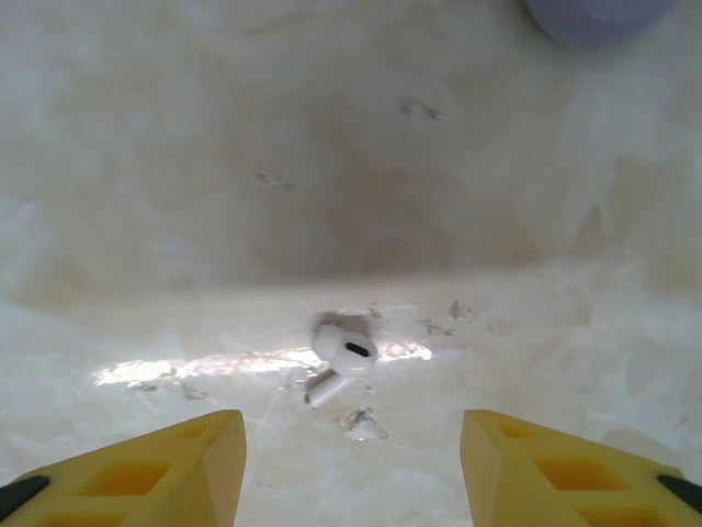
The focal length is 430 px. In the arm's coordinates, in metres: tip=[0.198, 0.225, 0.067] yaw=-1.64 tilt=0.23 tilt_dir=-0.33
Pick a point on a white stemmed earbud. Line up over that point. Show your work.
White stemmed earbud: pixel (349, 354)
Spot straight below the gripper: (342, 337)
Gap right in the picture ~ 0.002 m
Gap up in the picture ~ -0.005 m
Picture right, in the arm's axes = (cos(yaw), sin(yaw)) = (cos(-1.64), sin(-1.64)) = (-0.069, -0.998)
Picture up, in the arm's axes = (-sin(yaw), cos(yaw)) = (0.998, -0.069)
Move = gap right * picture right + gap up * picture up = 0.002 * (-0.069, -0.998) + (-0.005) * (0.998, -0.069) = (-0.005, -0.002) m
Target = tip + move = (0.198, 0.225) + (-0.005, -0.002) = (0.193, 0.223) m
Length of the move = sqrt((-0.005)**2 + (-0.002)**2) = 0.005 m
Already lined up (within 0.02 m)? 0.005 < 0.02, so yes
